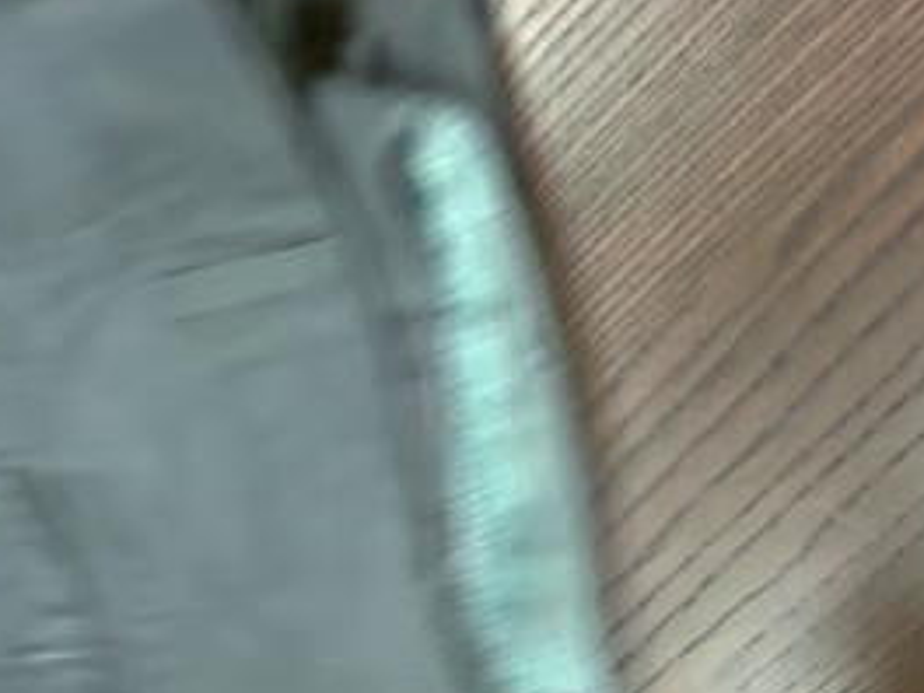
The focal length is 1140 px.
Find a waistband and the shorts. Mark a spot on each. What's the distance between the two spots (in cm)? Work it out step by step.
Waistband: at (495, 502), depth ≈ 29.6 cm
Shorts: at (26, 393), depth ≈ 30.1 cm
Difference across the image ≈ 12.8 cm
Depth difference = 30.1 - 29.6 = 0.5 cm
Total distance = √(difference across the image² + depth difference²) = √(12.8² + 0.5²) = 12.8 cm
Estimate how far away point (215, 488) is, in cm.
30.0
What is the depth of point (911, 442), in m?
0.292
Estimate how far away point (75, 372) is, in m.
0.298
